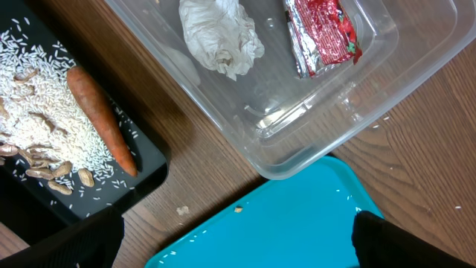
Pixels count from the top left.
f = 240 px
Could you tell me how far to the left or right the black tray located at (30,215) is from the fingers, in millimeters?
left 240

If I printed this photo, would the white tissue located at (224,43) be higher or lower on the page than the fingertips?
higher

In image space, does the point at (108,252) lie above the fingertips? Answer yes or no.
no

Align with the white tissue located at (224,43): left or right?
left

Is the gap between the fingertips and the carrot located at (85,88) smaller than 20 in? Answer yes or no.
yes

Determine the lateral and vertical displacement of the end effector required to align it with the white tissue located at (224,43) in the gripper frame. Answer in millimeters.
left 13, up 51

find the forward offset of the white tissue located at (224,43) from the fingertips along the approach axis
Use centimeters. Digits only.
15

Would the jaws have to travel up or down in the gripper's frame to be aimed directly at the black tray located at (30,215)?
down

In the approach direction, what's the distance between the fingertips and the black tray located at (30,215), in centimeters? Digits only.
14

